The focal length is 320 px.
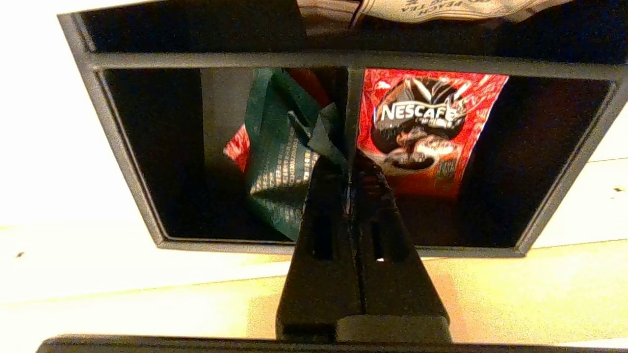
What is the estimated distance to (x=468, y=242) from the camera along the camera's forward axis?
16.9cm

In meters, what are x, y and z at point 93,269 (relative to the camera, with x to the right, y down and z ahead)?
(-0.164, 0.068, 0.230)

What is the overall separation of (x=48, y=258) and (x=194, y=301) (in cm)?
12.2

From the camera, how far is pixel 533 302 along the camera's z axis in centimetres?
19.6

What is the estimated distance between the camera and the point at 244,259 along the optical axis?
22.5 cm

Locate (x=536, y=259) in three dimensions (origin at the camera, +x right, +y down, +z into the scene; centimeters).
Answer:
(15.1, 5.6, 21.2)

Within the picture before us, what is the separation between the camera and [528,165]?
154mm

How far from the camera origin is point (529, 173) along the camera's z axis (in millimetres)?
154

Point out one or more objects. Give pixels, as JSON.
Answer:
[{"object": "pale printed packet", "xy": [441, 10]}, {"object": "thin inner divider", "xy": [349, 108]}, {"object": "dark green packet", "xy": [279, 171]}]

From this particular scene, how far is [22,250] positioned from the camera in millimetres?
238

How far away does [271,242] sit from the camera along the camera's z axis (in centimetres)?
16.9

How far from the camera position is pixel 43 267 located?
0.757 ft
